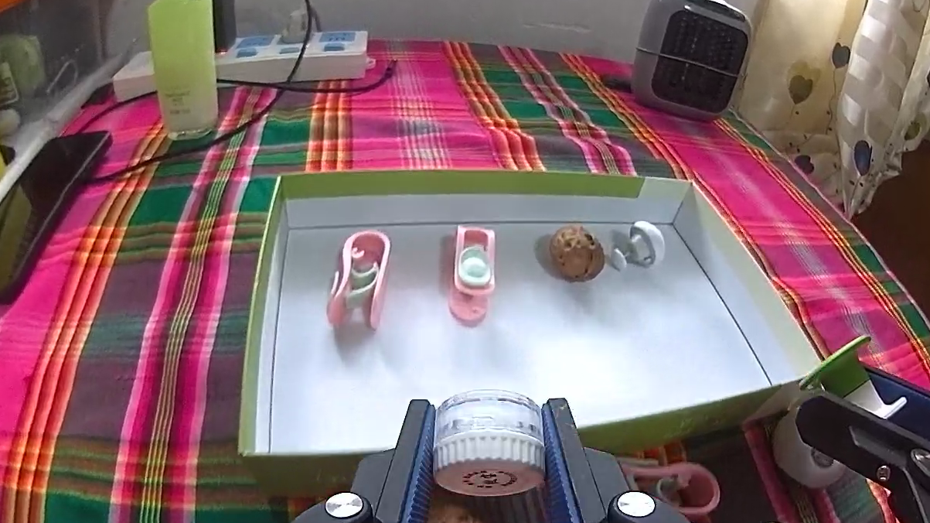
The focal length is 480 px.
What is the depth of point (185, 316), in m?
0.19
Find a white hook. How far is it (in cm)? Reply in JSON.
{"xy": [638, 244], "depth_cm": 25.0}
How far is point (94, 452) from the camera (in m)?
0.14
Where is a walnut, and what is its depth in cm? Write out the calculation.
Location: (577, 252)
Edges: (557, 229), (593, 277)
Span in pixels = sqrt((593 - 557)^2 + (277 - 229)^2) = 60 px
Actual span ≈ 3.0 cm
Distance from the camera = focal length * actual span / span in pixels = 480 * 3.0 / 60 = 24.0 cm
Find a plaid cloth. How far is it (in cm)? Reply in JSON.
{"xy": [101, 425], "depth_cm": 14.5}
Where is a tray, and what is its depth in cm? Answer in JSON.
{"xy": [260, 324], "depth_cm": 16.5}
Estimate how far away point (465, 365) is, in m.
0.20
